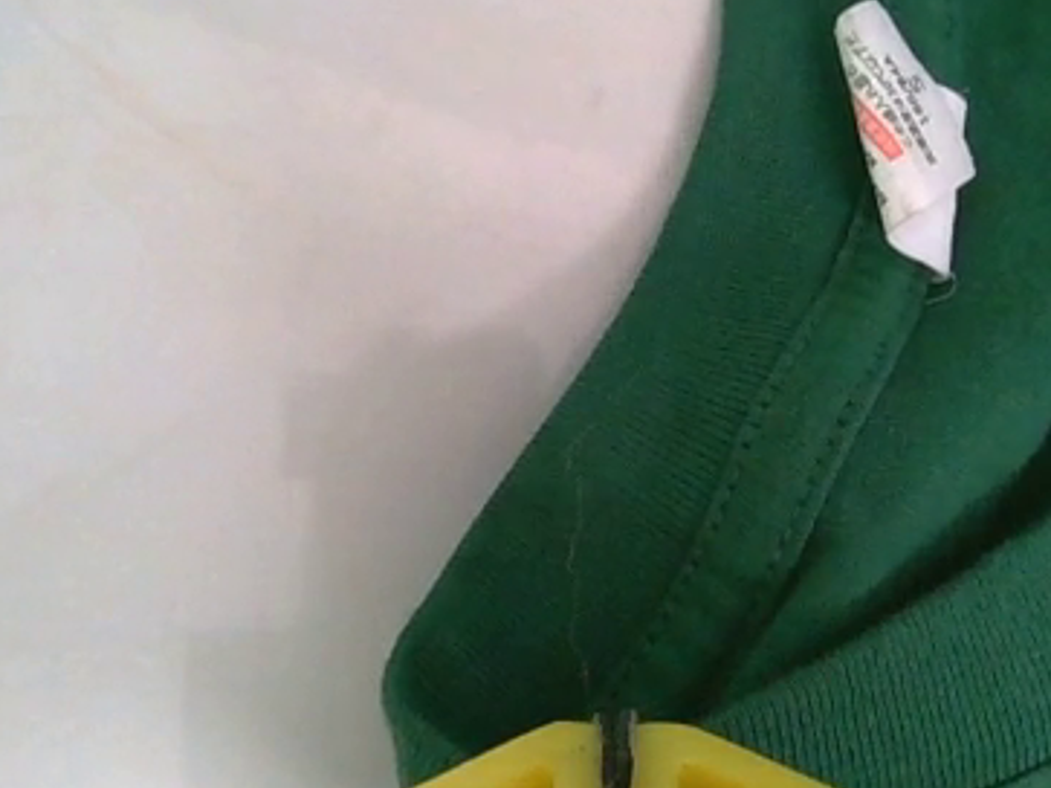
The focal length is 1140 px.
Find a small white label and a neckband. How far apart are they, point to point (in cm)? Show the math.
Small white label: pixel (907, 137), depth ~ 13.3 cm
Neckband: pixel (791, 438), depth ~ 12.9 cm
Gap in the image plane ~ 3.8 cm
Depth gap = 13.3 - 12.9 = 0.4 cm
Distance = sqrt(gap in the image plane**2 + depth gap**2) = sqrt(3.8**2 + 0.4**2) = 3.8 cm
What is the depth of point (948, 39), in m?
0.143
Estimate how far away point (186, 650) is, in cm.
12.8
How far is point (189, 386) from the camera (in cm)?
12.9
